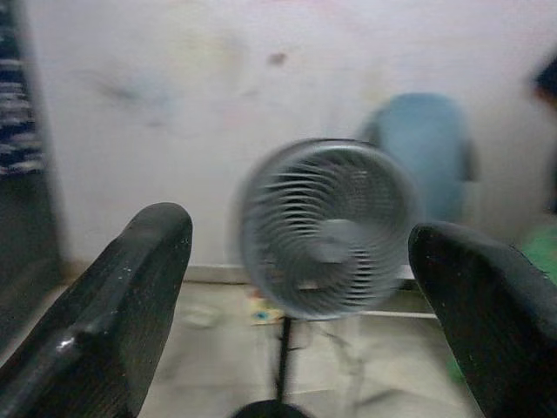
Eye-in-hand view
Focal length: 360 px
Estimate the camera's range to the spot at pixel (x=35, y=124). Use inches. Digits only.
36.1
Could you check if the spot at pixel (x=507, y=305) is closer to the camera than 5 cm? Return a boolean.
False
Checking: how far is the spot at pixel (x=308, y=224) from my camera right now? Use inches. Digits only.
18.9
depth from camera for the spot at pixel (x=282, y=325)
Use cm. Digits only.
68.8
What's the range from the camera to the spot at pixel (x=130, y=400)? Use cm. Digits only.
6.6
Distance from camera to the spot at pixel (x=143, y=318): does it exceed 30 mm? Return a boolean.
True
